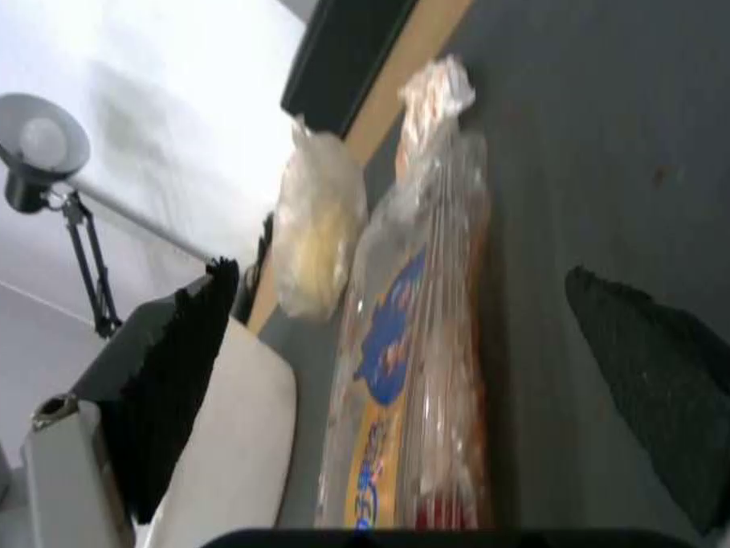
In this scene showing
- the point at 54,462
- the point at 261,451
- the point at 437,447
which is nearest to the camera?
the point at 54,462

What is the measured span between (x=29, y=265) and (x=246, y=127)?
69.8 centimetres

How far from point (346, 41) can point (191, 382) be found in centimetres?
44.9

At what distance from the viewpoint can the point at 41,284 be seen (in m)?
1.017

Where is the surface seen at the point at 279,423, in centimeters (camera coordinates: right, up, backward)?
(-7.5, -9.9, -34.4)

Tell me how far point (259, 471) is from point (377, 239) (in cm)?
18.1

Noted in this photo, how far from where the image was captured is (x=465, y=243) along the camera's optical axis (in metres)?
0.198

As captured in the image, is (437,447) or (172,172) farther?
(172,172)

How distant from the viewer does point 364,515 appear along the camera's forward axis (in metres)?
0.161

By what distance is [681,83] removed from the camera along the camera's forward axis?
0.468 feet

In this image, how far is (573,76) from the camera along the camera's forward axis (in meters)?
0.190

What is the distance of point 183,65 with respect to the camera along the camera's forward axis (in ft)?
2.273

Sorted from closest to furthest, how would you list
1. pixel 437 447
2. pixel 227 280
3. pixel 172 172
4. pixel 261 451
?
pixel 227 280, pixel 437 447, pixel 261 451, pixel 172 172

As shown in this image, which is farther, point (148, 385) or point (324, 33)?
point (324, 33)

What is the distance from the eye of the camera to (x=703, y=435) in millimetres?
75

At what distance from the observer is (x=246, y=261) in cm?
97.9

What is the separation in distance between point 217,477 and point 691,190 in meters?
0.310

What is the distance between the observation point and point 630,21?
0.562 ft

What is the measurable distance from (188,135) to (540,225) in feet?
2.490

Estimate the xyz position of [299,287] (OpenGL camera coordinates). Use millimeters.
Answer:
(-58, -9, -345)

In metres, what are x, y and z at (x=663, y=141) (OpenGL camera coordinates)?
(0.110, 0.036, -0.141)

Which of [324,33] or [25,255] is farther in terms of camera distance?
[25,255]
